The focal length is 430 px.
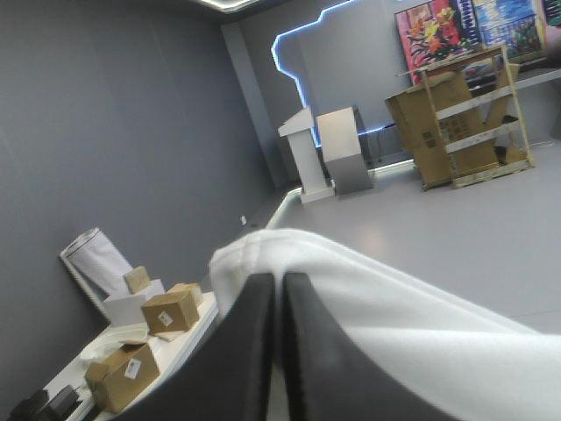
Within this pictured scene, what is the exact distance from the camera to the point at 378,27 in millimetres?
5489

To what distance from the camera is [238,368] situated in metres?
0.072

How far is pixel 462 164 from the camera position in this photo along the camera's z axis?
14.040ft

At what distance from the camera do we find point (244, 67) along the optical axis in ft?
20.709

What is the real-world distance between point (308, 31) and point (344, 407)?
6.156m

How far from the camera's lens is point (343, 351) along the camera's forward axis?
78mm

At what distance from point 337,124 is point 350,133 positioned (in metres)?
0.194

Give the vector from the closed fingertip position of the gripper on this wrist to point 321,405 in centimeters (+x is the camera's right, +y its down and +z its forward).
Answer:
(0.5, -0.1, -5.9)

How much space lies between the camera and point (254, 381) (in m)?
0.069

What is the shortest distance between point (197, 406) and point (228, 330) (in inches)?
1.01

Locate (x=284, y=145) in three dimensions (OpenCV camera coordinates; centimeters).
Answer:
(11.2, -65.7, 646.9)

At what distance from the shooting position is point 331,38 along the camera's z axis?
5722 mm

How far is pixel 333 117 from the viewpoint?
17.331ft

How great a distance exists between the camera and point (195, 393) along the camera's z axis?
0.213 feet

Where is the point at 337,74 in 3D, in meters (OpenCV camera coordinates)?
(0.802, -1.536, 5.799)

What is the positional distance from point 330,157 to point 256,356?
5330 millimetres

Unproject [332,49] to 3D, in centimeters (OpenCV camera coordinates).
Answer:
(73.6, -184.6, 575.1)

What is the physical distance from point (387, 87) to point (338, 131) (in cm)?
98.4

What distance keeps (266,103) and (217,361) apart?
21.178 ft
